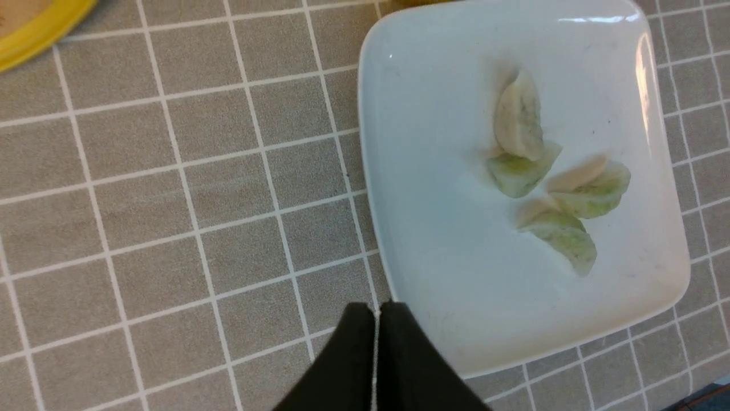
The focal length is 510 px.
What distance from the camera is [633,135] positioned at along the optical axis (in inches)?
15.30

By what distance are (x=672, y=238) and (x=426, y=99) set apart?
0.22m

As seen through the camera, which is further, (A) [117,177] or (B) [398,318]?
(A) [117,177]

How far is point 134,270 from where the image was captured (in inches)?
11.23

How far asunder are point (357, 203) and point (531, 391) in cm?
18.1

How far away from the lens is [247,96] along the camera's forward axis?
31.0 cm

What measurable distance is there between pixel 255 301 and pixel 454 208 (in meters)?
0.14

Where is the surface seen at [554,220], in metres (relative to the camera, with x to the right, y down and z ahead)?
(0.126, 0.005, 0.349)

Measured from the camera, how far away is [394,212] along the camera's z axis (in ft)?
1.07

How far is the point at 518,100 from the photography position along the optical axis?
0.34 meters

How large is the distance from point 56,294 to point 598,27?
1.270ft

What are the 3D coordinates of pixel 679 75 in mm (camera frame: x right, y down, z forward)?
(254, -111, 421)

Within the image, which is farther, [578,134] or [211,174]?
[578,134]

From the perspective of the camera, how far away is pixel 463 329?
1.108 ft

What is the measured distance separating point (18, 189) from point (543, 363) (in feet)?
1.13

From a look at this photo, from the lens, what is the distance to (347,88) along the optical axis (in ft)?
1.08

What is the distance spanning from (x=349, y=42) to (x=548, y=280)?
0.21 m

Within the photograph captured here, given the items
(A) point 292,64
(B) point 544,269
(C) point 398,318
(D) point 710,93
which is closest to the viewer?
(C) point 398,318

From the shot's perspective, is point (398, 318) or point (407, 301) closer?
point (398, 318)

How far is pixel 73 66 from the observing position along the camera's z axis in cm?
28.1

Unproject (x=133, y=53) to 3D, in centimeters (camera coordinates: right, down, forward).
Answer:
(-13.2, -8.9, 29.1)

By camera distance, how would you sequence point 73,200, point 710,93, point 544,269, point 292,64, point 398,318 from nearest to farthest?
point 398,318
point 73,200
point 292,64
point 544,269
point 710,93

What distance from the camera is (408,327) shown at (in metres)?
0.10
